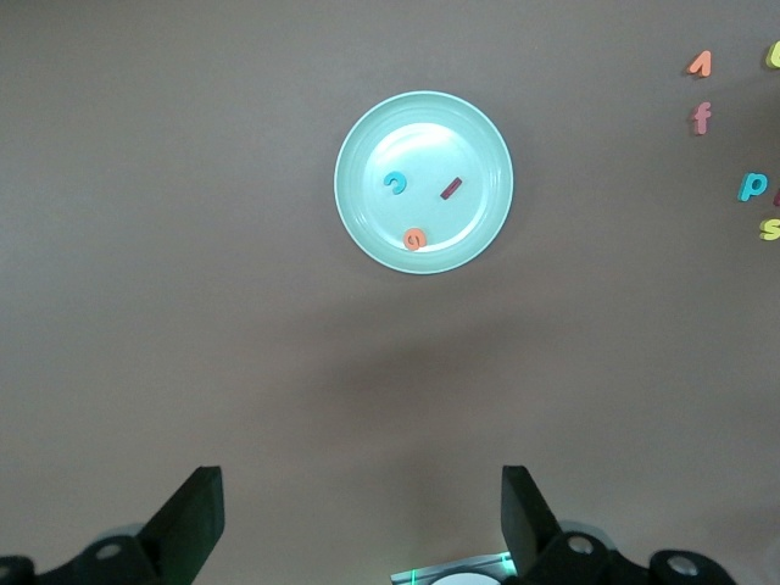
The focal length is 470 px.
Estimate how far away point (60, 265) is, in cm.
57.0
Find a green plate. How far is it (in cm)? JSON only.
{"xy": [423, 143], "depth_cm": 52.8}
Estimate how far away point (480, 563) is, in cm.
65.9
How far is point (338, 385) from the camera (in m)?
0.602
